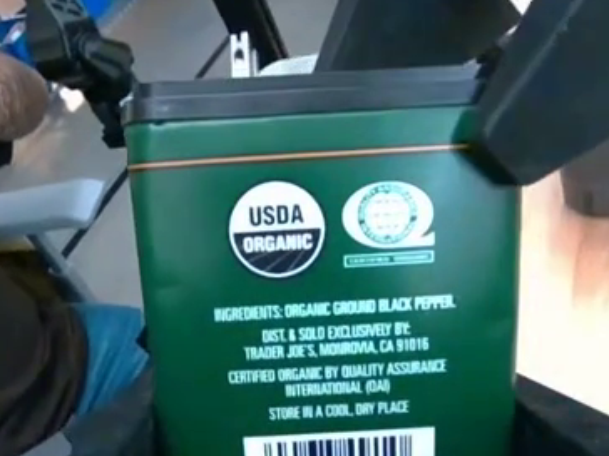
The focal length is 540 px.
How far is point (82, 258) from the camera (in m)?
2.053
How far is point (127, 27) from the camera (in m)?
3.817
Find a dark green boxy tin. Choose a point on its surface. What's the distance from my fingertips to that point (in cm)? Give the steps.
Where the fingertips would meet: pixel (329, 385), depth ≈ 10.9 cm
Dark green boxy tin: pixel (328, 231), depth ≈ 7.6 cm
Ahead = object depth - fingertip depth = 7.6 - 10.9 = -3.3 cm
Right of the fingertips ≈ -0.3 cm
Down from the fingertips ≈ -2.7 cm
Distance = √(ahead² + right² + down²) = √((-3.3)² + (-0.3)² + (-2.7)²) = 4.3 cm
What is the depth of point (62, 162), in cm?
254.1
